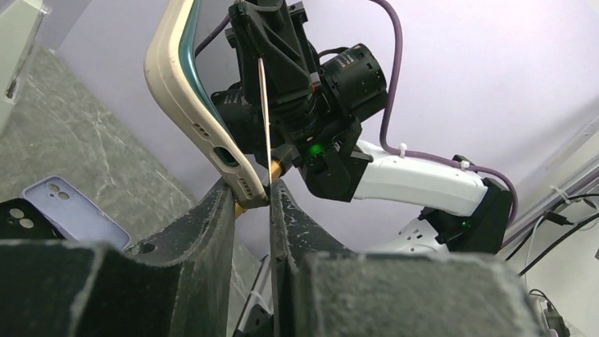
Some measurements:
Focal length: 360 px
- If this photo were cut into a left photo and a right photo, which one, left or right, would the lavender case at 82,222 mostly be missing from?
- Right
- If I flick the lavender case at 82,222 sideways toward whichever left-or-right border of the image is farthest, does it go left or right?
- Right
